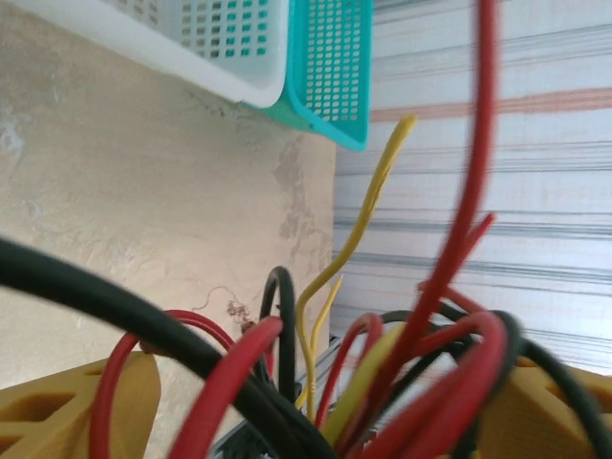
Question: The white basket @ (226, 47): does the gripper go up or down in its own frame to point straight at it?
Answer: Up.

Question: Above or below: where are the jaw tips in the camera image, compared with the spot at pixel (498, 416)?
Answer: Above.

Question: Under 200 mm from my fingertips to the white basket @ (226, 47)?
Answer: Nope.

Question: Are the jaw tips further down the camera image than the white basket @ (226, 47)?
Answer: Yep.

